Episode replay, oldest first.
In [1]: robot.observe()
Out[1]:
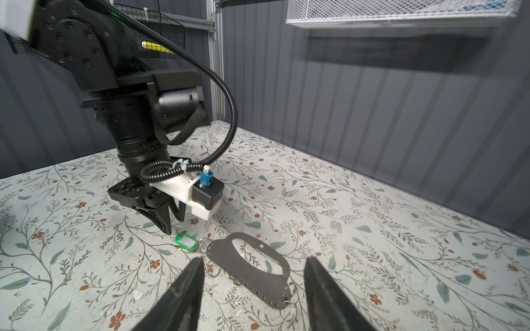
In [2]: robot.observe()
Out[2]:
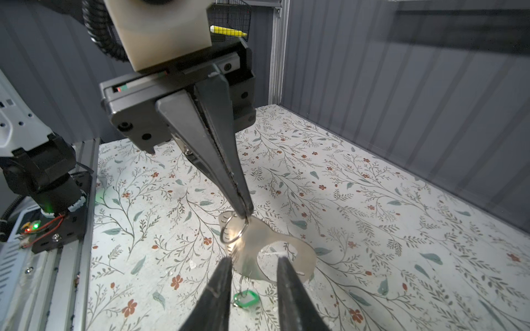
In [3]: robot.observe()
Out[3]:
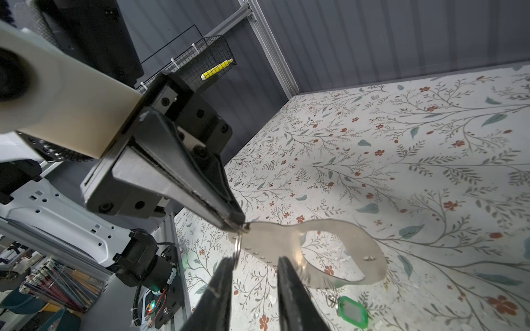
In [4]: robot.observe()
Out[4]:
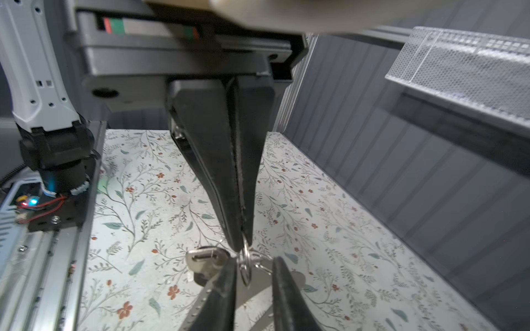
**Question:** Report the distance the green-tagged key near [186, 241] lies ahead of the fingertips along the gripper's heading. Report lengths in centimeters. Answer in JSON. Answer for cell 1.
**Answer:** {"value_cm": 17.9}

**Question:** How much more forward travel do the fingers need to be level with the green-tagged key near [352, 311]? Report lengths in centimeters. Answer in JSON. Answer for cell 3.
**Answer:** {"value_cm": 6.5}

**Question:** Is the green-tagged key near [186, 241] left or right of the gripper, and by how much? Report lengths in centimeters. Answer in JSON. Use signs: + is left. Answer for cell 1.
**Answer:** {"left_cm": 12.2}

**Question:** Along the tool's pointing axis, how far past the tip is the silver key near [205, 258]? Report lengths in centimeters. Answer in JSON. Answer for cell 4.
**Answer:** {"value_cm": 1.0}

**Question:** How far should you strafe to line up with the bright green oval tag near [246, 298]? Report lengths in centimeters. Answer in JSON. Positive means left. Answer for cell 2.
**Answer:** {"left_cm": 1.1}

